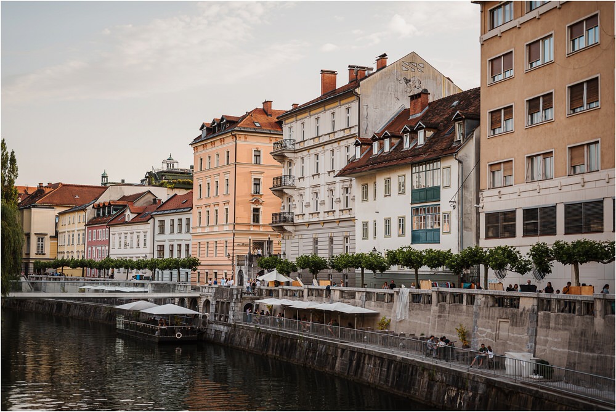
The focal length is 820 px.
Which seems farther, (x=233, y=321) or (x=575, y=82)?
(x=233, y=321)

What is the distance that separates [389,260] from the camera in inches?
1783

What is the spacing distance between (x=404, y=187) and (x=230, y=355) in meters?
15.0

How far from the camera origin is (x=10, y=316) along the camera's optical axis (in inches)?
3118

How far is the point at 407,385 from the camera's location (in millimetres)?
32656

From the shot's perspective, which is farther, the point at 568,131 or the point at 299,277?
the point at 299,277

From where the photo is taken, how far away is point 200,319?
195 feet

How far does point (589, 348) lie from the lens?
28.4 meters

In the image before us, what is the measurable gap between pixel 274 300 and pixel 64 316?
34110mm

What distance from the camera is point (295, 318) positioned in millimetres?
53281

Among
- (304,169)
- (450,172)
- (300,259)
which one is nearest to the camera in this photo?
(450,172)

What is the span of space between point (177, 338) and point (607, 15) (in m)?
36.0

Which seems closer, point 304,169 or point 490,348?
point 490,348

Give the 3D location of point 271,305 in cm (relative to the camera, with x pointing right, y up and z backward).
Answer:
(-246, -678, -5588)

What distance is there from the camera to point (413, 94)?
61531mm

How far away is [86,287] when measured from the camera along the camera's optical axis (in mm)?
60469

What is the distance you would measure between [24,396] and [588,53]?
28.3 metres

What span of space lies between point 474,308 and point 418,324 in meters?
4.87

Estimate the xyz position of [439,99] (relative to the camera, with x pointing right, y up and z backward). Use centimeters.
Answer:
(922, 745, -5750)

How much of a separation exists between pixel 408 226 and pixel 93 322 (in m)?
36.0

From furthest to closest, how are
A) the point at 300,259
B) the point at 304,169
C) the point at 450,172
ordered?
the point at 304,169 > the point at 300,259 > the point at 450,172

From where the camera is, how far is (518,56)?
39.8 meters

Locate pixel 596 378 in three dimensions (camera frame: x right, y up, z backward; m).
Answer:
(8.55, -5.10, -24.30)
